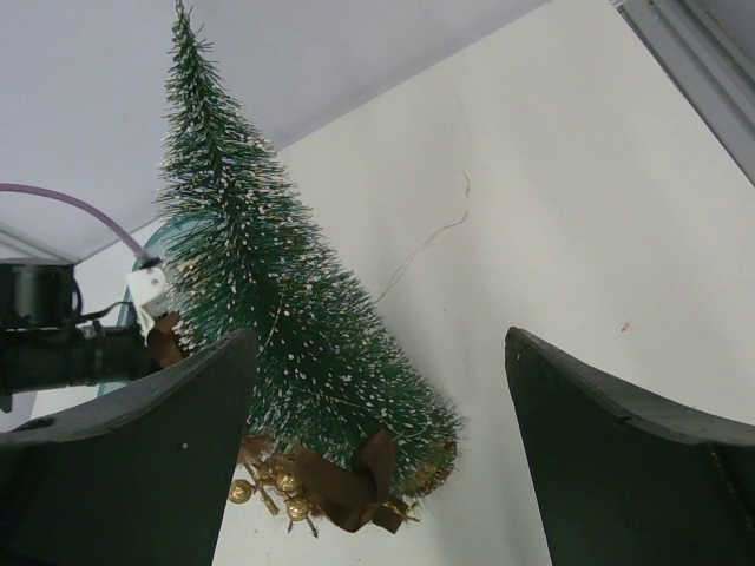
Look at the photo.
the gold ball at 240,494 left/right from fingers: left by 3.0 inches
forward reach from the jaw tips to the tree at 255,265: 2.1 inches
the tree at 255,265 lateral side relative to the gripper: left
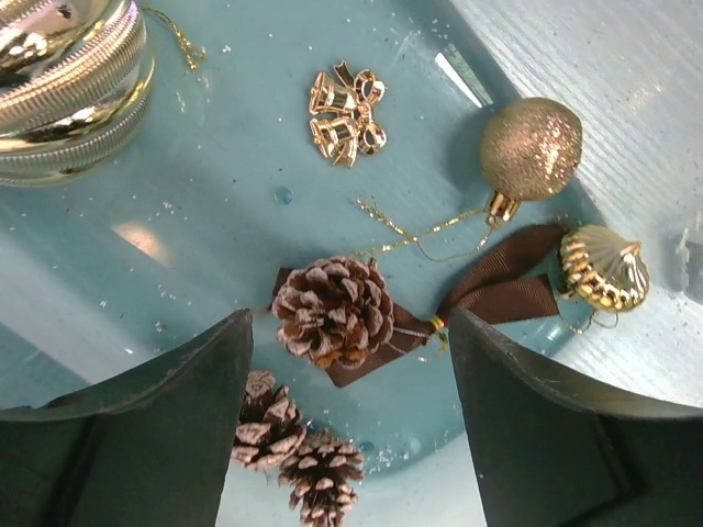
the brown ribbon ornament at 494,290 left/right from fingers: right by 2.5 inches
forward reach from the jaw tips to the gold ball at 531,142: 1.9 inches
the gold ball at 531,142 lateral side relative to the gripper: right
